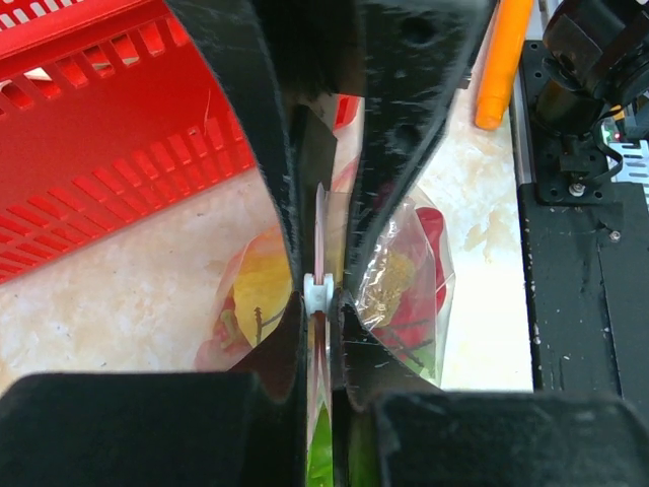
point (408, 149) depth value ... 0.110 metres
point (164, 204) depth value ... 0.406 metres
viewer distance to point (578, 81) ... 0.358 metres
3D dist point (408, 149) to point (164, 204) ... 0.342 metres
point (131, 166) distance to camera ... 0.330 metres
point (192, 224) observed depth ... 0.418 metres
